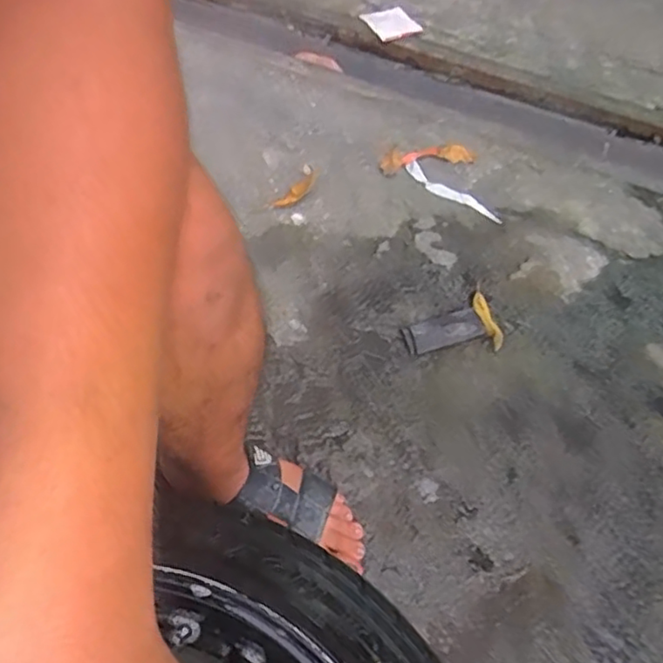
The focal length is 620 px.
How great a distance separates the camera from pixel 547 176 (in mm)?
1170

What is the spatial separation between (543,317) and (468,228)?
0.199 meters

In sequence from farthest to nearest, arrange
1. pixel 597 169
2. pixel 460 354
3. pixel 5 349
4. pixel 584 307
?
pixel 597 169, pixel 584 307, pixel 460 354, pixel 5 349

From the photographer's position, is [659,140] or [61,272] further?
[659,140]

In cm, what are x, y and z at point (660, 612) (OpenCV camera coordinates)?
(36.4, 31.5, 71.8)

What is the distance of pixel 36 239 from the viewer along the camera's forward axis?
0.590ft

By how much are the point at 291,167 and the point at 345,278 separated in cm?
25.4

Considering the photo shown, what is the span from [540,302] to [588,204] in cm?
28.3

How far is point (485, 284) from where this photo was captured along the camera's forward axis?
96.5cm

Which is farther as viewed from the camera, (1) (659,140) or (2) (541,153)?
(1) (659,140)

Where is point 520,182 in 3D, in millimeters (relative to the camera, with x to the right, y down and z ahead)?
(331, -262, 1147)

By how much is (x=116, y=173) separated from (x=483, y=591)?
0.648 metres

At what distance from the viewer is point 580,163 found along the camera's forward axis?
121.6 centimetres

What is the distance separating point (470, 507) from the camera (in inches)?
29.60

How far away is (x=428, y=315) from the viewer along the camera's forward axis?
91.4cm

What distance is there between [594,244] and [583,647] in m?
0.631

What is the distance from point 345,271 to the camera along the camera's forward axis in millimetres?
959

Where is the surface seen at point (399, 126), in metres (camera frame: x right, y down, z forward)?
(0.125, -0.388, 1.210)

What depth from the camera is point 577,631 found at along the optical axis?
69.2cm

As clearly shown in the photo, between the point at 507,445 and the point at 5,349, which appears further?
the point at 507,445

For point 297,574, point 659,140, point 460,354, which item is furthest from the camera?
point 659,140

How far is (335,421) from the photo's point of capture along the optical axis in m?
0.789

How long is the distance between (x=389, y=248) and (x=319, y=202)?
139 mm
